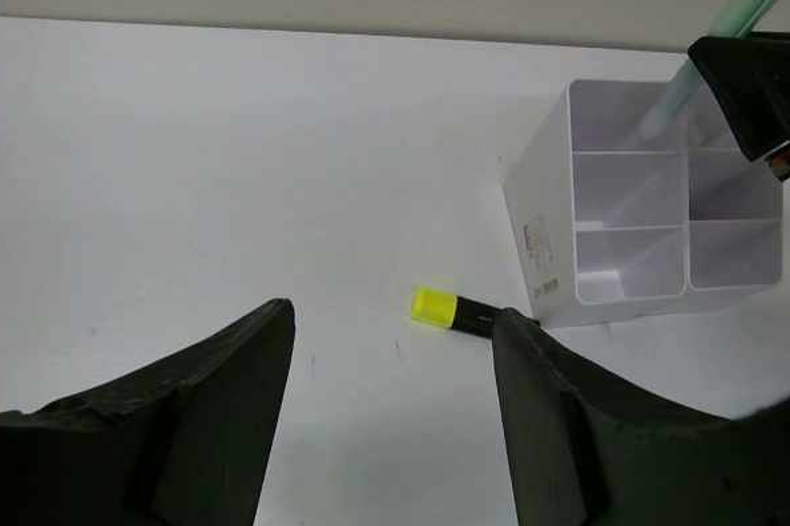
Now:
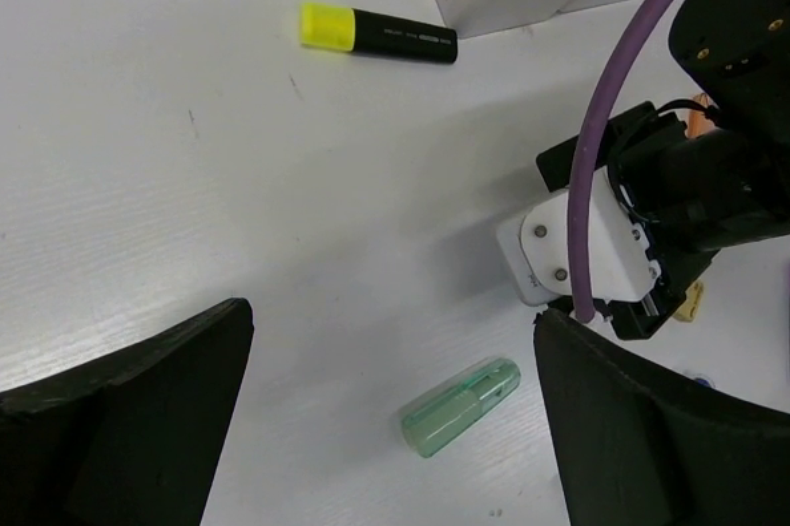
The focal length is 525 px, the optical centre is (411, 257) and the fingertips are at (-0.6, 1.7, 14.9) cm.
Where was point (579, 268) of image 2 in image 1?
out of view
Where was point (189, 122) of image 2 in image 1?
[310, 365]
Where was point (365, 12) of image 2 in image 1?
[466, 299]
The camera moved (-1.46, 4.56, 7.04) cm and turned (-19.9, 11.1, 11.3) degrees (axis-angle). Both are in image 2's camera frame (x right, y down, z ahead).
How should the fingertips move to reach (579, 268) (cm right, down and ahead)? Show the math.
Match in image 1: out of view, so can't triangulate
Depth by eye ≈ 20.4 cm
Right of the camera = (x - centre x) * depth / focal length = (579 - 411) * 20.4 / 525 = 6.5 cm
Down from the camera = (y - centre y) * depth / focal length = (268 - 257) * 20.4 / 525 = 0.4 cm
From the fingertips = (right, down, depth) - fingertips = (6.5, 0.4, 20.4) - (-0.6, 1.7, 14.9) = (7.1, -1.3, 5.5) cm
Between the fingers? no
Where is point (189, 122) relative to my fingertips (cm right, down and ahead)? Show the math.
Match in image 1: (310, 365)
Lens distortion: small
With the camera's turn undone = (310, 365) rotated by (19.9, -11.1, -11.3) degrees = (208, 211)
Shift in y = 211 - 122 = 89 px
Pixels from centre = 211 - 257 = -46 px
Depth = (focal length * move down - pixels from centre * move ahead) / shift = (525 * 4.56 - (-46) * 7.04) / 89 = (2394 - (-323.84)) / 89 = 2717.84 / 89 = 30.5 cm
Right of the camera ≈ -13.0 cm
Down from the camera ≈ -7.9 cm
From the fingertips = (right, down, depth) - fingertips = (-13.0, -7.9, 30.5) - (-0.6, 1.7, 14.9) = (-12.4, -9.6, 15.6) cm
Between the fingers? no
